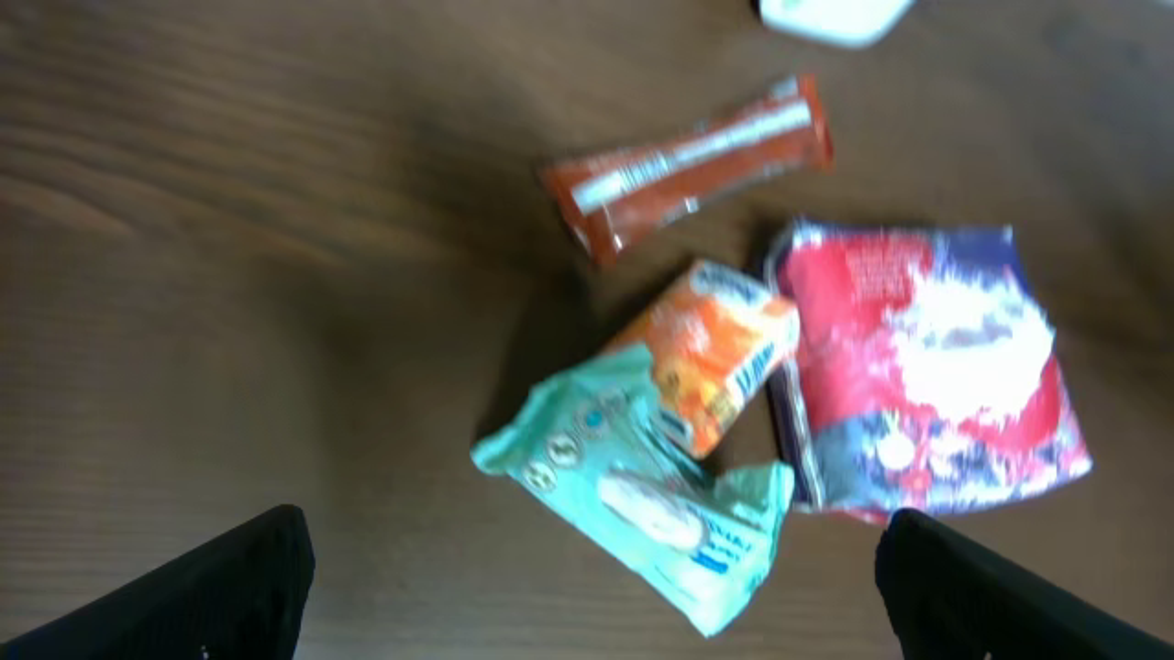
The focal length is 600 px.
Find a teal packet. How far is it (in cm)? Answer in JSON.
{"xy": [686, 523], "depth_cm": 20.7}
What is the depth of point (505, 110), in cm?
27.8
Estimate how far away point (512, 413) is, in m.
0.243
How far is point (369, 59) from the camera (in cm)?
26.3
